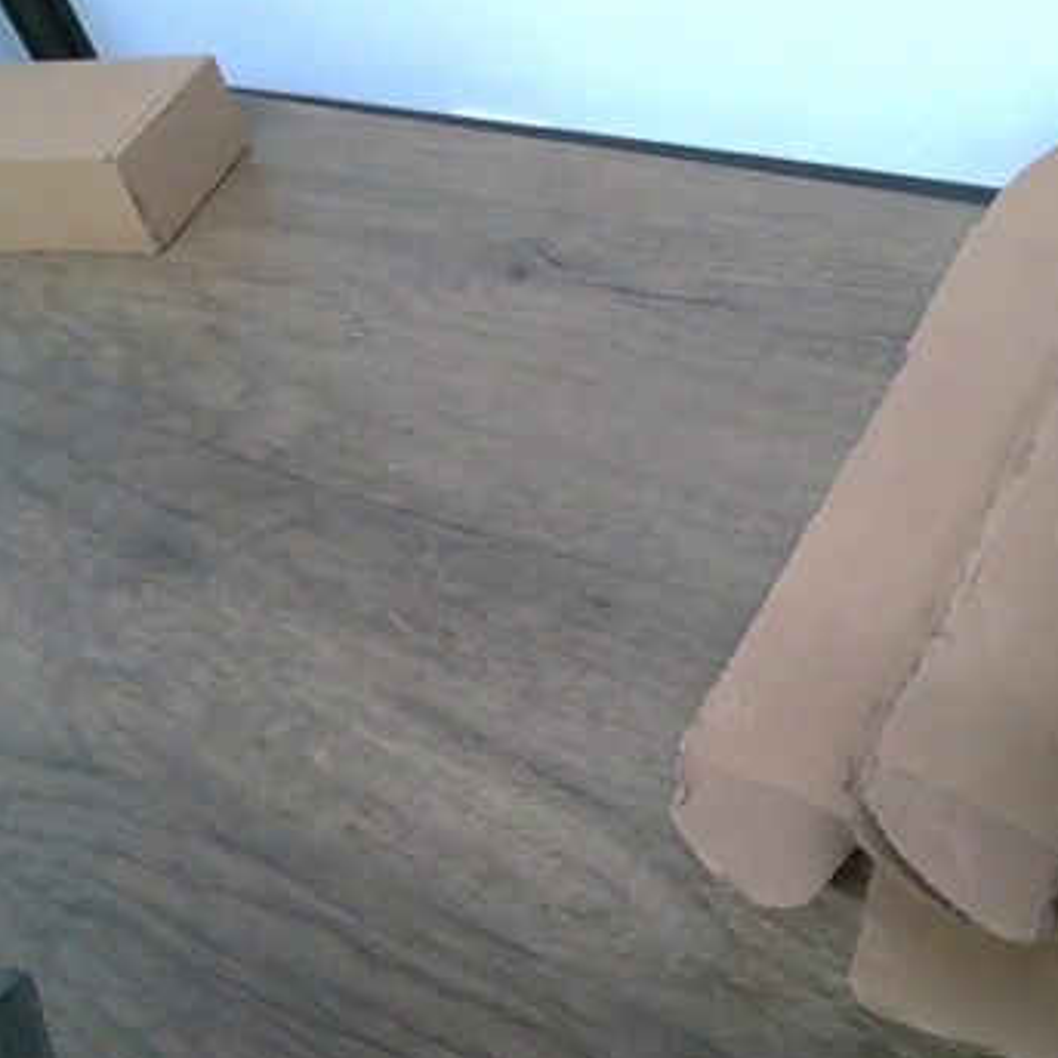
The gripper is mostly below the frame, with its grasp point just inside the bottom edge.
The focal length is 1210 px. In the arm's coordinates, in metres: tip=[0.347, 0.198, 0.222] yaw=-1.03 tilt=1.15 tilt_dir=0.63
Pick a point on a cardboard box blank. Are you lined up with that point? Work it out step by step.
Cardboard box blank: pixel (760, 806)
Where the gripper would land if it went straight down: below the image
Error right in the image ≈ 0.006 m
Error up in the image ≈ 0.136 m
Image right, in the arm's axes = (cos(yaw), sin(yaw)) = (cos(-1.03), sin(-1.03)) = (0.515, -0.857)
Image up, in the arm's axes = (-sin(yaw), cos(yaw)) = (0.857, 0.515)
Move = error right * image right + error up * image up = 0.006 * (0.515, -0.857) + 0.136 * (0.857, 0.515) = (0.120, 0.065) m
New position = tip + move = (0.347, 0.198) + (0.120, 0.065) = (0.467, 0.263) m
Length of the move = sqrt(0.120^2 + 0.065^2) = 0.136 m
Lined up (within 0.02 m)? 0.136 >= 0.02, so no
